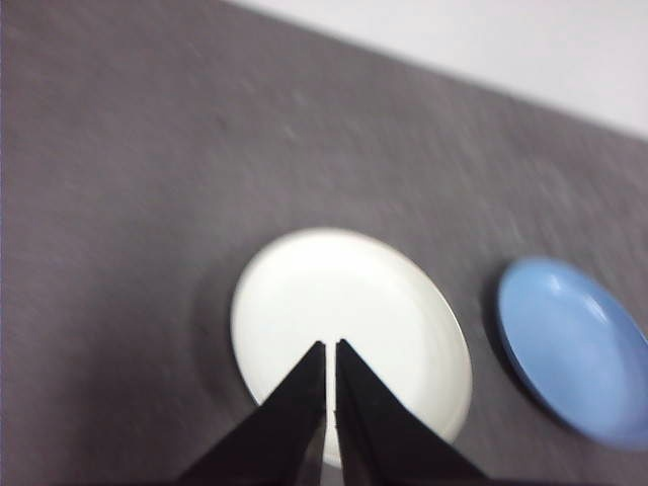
Q: Does the camera see point <185, 20> from a shorter distance than point <599, 189>?
A: Yes
Q: Does the camera see point <261, 96> from a shorter distance than point <305, 391>?
A: No
Q: What's the distance from my viewpoint to point <25, 137>? Answer in cm. Leave out the unit.
A: 38.0
Q: Point <34, 149> is how far from the camera? Answer in cm. Leave out the unit.
A: 37.6
